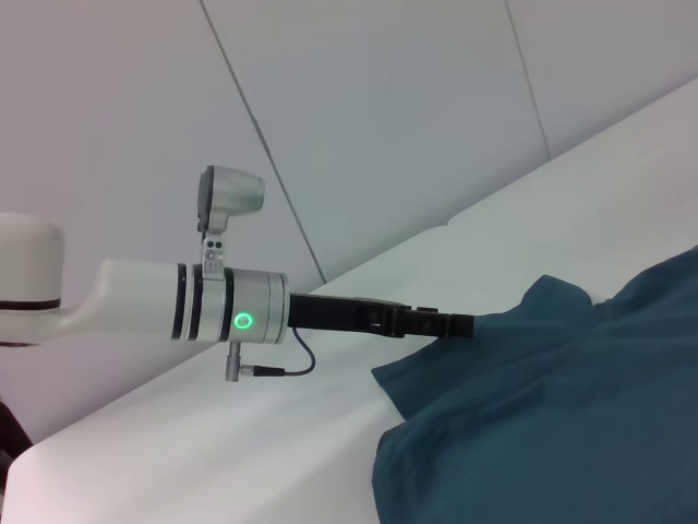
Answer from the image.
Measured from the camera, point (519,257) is 28.4 inches away.
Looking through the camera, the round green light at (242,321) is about 19.6 inches away.
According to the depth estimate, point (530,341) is 21.6 inches from the camera.
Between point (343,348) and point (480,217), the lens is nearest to point (343,348).
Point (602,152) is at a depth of 36.3 inches.
